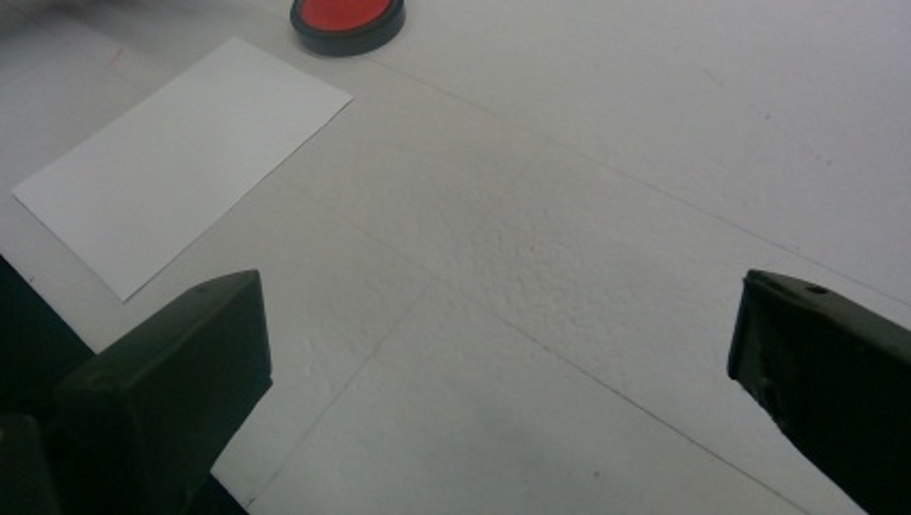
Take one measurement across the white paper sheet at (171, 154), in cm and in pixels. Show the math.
True size ≈ 14.6 cm
Edge pixels: (68, 246), (277, 60)
Size in the image = √((277 − 68)² + (246 − 60)²) = 280 px
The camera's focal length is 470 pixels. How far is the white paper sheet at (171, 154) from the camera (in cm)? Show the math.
Depth = focal length × true size / size in the image = 470 × 14.6 / 280 = 24.5 cm
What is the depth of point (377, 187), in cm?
22.4
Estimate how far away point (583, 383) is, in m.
0.172
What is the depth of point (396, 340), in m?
0.185
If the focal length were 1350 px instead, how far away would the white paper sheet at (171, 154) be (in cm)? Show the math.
Depth = focal length × true size / size in the image = 1350 × 14.6 / 280 = 70.4 cm
